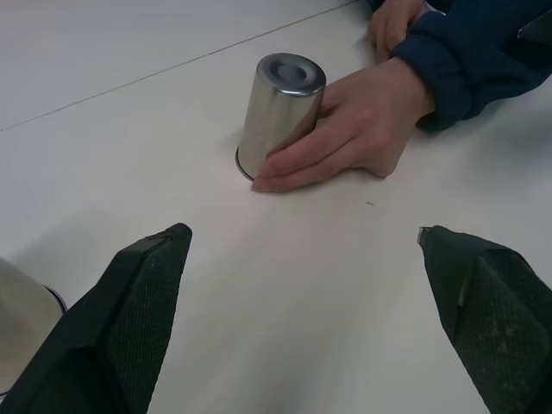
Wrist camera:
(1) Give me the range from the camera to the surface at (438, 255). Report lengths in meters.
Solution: The camera is 0.090 m from the surface at (438, 255).
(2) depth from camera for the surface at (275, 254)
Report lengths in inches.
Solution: Roughly 9.2 in from the viewpoint.
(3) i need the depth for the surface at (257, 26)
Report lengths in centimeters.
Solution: About 39.8 cm from the camera.
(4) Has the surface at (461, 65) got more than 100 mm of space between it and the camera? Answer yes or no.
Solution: yes
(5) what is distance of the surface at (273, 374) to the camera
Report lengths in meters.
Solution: 0.184 m, roughly.
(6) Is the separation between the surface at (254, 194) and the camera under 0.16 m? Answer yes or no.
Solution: no
